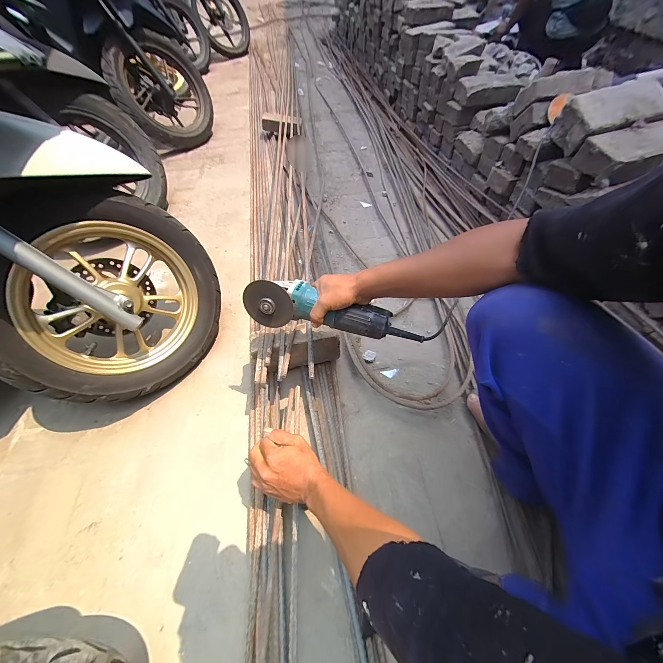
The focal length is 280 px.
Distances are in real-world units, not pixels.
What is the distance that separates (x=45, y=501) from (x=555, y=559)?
1013 mm

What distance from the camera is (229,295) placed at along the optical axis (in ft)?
2.98

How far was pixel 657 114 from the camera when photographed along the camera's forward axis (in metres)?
0.64

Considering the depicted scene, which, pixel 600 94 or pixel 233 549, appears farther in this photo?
pixel 600 94

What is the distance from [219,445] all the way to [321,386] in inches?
10.71

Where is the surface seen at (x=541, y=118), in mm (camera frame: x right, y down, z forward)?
(590, -598, 789)

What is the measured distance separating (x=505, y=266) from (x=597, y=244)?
0.312 ft

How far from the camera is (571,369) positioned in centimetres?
30.0

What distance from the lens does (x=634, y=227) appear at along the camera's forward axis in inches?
8.58

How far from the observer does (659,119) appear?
25.29 inches

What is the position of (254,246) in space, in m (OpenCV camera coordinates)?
(-0.283, -0.314, 1.034)

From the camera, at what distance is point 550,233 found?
292mm

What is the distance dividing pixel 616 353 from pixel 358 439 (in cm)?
48.2

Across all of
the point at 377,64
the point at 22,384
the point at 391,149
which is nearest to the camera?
the point at 22,384

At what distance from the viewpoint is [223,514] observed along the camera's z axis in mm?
576

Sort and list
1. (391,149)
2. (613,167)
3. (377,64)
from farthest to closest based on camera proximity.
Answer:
(377,64) > (391,149) > (613,167)

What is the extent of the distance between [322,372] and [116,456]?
0.51m

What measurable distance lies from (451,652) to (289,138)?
5.909 feet

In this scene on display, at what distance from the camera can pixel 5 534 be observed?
1.851 ft

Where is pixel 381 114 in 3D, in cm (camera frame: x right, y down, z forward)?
(28.0, -121.2, 156.9)

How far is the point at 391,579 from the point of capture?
24.9 centimetres

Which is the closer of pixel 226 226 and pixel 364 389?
pixel 364 389

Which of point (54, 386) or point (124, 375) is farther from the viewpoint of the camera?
point (124, 375)
